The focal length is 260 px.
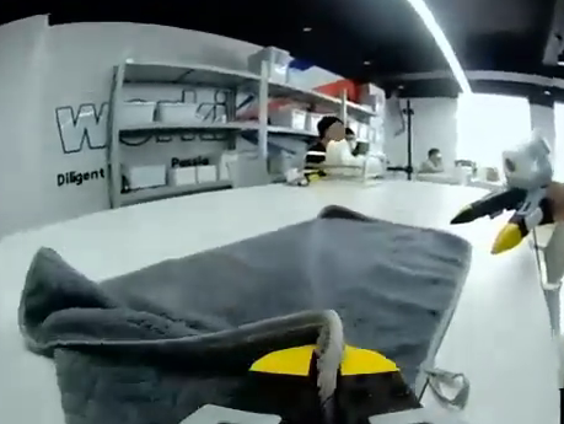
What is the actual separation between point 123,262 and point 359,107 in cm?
454.0

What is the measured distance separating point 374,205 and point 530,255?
468mm

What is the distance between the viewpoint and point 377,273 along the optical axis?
27.7cm

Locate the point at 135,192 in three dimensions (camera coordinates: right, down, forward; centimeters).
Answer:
(-127.4, -18.9, 200.1)

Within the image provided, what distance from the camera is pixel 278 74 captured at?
2.832 metres

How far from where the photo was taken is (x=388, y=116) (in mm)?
5484

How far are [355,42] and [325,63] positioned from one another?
88.2 cm

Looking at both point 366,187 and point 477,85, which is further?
point 477,85

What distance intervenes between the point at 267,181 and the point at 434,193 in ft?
4.483

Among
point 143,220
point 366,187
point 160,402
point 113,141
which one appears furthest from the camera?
point 113,141

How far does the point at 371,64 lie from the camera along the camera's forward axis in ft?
13.677

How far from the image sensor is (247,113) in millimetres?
3254

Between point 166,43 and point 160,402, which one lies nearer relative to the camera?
point 160,402

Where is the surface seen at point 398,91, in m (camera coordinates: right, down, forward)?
(2.657, -2.950, 5.298)

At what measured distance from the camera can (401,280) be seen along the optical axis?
0.831ft

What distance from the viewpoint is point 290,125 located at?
3.118 meters

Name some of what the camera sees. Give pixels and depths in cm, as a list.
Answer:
- grey towel (291,293): 24.5 cm
- wall shelves (219,107): 300.2 cm

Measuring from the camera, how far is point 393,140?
5440 mm
